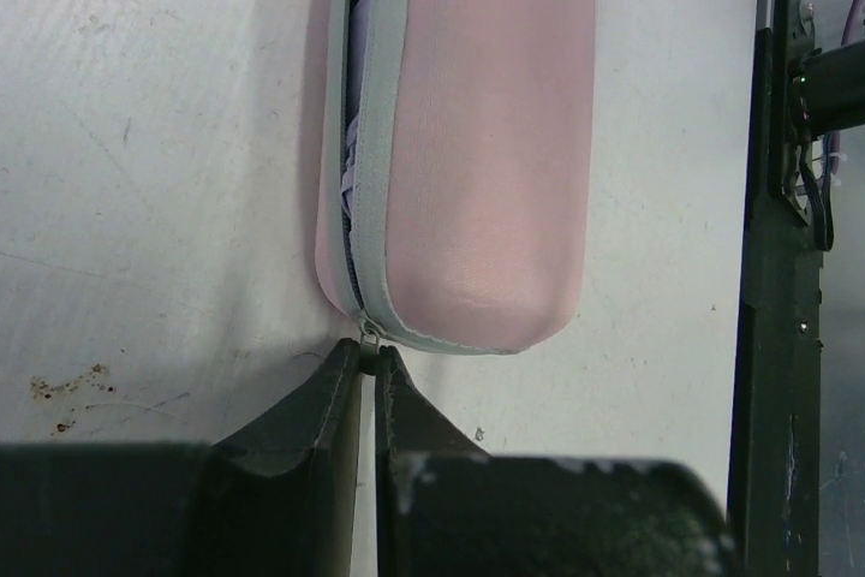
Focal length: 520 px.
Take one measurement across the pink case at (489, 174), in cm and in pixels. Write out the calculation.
True size ≈ 7.3 cm
Opposite edges: (324, 164), (586, 180)
Size in the image = √((586 - 324)² + (180 - 164)²) = 262 px
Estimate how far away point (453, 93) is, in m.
0.119
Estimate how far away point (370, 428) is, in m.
0.085
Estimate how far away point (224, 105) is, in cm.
13.5
